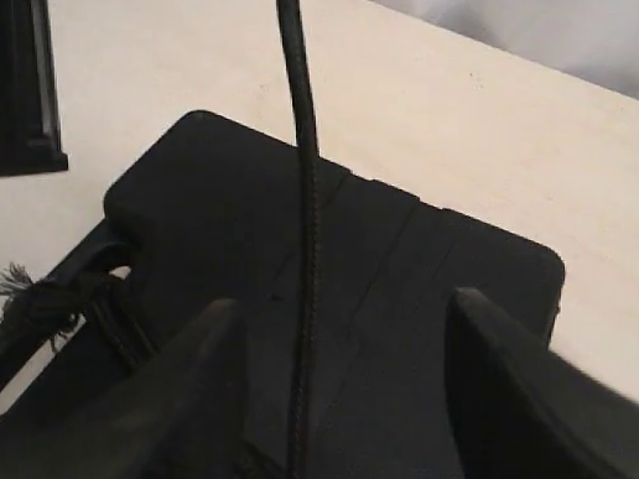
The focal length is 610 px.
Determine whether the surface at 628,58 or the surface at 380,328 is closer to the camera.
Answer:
the surface at 380,328
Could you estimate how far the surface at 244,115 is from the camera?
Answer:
42.2 cm
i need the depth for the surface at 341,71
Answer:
45.7 cm
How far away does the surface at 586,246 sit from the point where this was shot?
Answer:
36.0 cm
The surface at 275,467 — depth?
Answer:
21.9 cm
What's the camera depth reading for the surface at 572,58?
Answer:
46.4 cm
